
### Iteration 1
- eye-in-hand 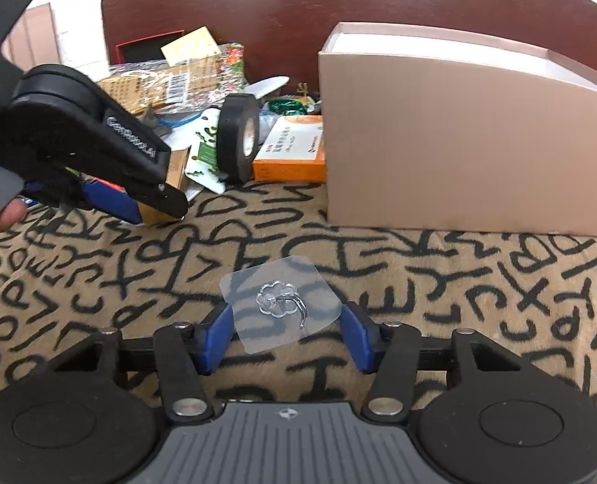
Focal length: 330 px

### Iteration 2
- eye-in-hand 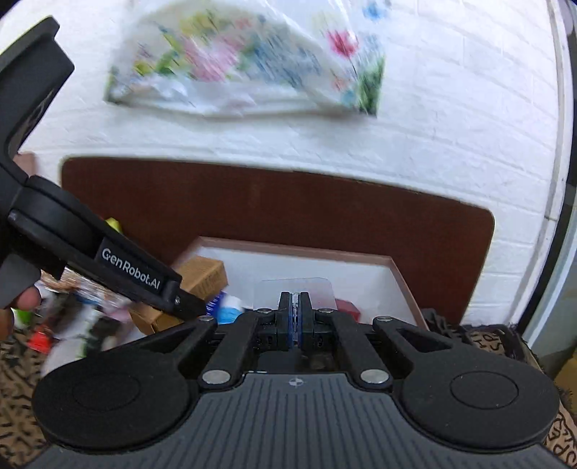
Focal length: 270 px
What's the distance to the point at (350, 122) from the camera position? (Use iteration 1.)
approx. 17.8 centimeters
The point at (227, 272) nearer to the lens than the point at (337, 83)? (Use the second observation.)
no
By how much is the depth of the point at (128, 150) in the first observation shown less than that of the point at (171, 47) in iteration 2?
18.4 centimeters
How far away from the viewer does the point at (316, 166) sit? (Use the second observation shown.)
approx. 40.7 centimeters
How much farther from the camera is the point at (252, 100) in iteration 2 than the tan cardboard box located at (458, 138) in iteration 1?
18.1 centimeters
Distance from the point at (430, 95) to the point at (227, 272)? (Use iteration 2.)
approx. 44.0 centimeters
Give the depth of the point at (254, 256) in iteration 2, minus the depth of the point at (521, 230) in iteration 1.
19.9 centimeters
